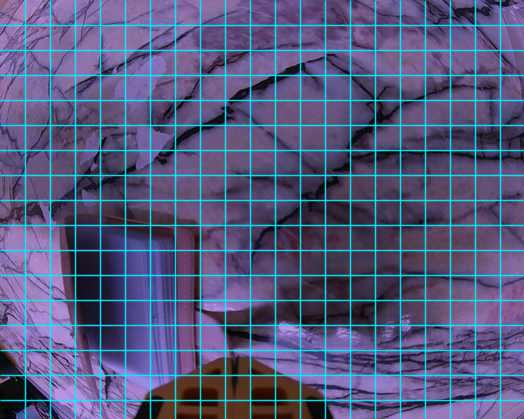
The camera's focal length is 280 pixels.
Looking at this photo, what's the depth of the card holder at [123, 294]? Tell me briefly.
12.4 cm from the camera.
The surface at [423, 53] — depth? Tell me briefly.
Roughly 8.4 cm.
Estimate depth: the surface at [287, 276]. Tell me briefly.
The surface at [287, 276] sits about 11.9 cm away.
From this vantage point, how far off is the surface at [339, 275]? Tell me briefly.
Roughly 11.1 cm.
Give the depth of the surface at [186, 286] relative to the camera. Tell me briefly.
12.9 cm or so.
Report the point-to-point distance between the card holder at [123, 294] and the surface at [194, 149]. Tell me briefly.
They're about 7.9 cm apart.
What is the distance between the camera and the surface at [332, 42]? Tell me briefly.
Looks like 9.8 cm.
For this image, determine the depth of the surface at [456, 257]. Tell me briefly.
Around 9.0 cm.
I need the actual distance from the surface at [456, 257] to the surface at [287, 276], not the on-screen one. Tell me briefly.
Close to 8.1 cm.
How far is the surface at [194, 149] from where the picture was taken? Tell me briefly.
Roughly 12.7 cm.
